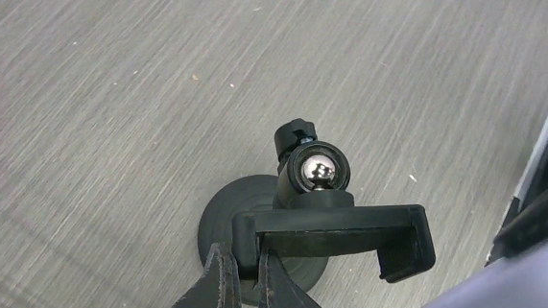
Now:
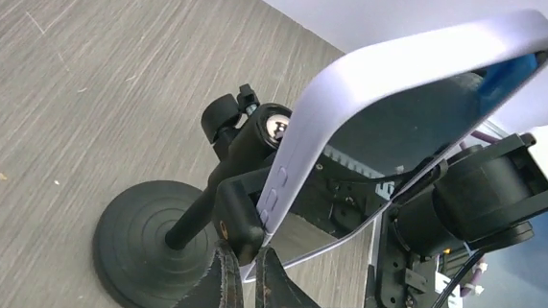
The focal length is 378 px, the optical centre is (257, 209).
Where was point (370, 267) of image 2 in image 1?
[516, 199]
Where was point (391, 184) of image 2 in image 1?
moved
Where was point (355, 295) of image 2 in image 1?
[490, 223]
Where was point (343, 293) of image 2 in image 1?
[476, 218]
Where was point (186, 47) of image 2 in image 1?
out of view
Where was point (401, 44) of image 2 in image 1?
out of view
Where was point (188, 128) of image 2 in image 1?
[345, 45]
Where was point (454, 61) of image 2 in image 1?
out of view
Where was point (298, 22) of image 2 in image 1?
out of view
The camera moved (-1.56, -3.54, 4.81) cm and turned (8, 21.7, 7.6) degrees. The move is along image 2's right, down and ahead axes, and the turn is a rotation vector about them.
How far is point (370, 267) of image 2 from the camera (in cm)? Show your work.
Same point in image 1: (516, 199)
Lens distortion: small
Corrected for the turn = (516, 199) rotated by (-8, -21.7, -7.6) degrees = (343, 229)
Parallax in y = 229 − 267 = -38 px
Pixels from centre = 229 − 209 = 20 px
Depth = (focal length × move down − pixels from centre × move ahead) / parallax = (378 × (-3.54) − 20 × 4.81) / (-38) = (-1338.12 − 96.2) / (-38) = -1434.32 / (-38) = 37.7 cm
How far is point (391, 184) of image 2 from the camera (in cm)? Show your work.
Same point in image 1: it moved, so can't triangulate
Estimated depth ≈ 14.7 cm
